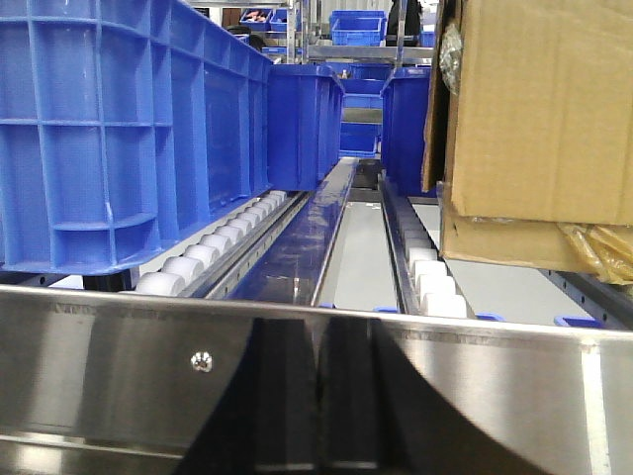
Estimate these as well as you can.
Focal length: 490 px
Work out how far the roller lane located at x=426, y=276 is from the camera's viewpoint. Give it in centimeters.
Its depth is about 31.1 centimeters.
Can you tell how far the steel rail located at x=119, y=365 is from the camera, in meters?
Roughly 0.200 meters from the viewpoint.
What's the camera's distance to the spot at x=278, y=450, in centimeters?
7.1 centimeters from the camera.
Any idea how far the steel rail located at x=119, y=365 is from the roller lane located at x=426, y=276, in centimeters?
That's roughly 18.8 centimeters.
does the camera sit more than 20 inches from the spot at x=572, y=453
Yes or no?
No
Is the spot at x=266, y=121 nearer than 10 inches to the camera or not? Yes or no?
No
